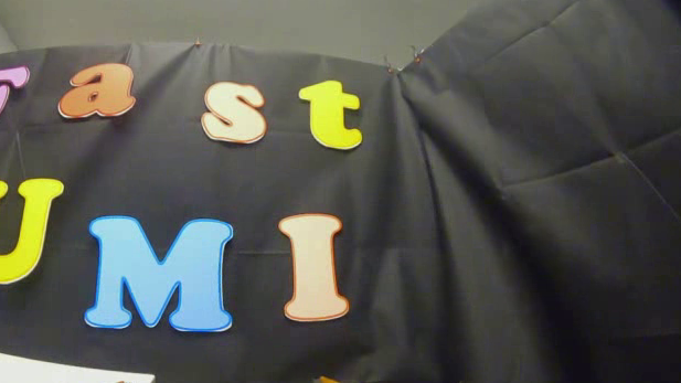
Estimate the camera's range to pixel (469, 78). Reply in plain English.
From the lens, pixel (469, 78) is about 888 mm away.

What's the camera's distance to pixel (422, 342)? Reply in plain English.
The range from the camera to pixel (422, 342) is 817 mm.

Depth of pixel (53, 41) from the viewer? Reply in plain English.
The z-distance from the camera to pixel (53, 41) is 1693 mm.

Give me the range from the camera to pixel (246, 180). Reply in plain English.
The depth of pixel (246, 180) is 879 mm.

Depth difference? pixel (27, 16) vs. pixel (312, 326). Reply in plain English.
Seen from the camera, pixel (27, 16) lies further off than pixel (312, 326) by about 610 mm.

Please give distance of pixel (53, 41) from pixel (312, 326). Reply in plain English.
Pixel (53, 41) and pixel (312, 326) sit about 2646 mm from each other.

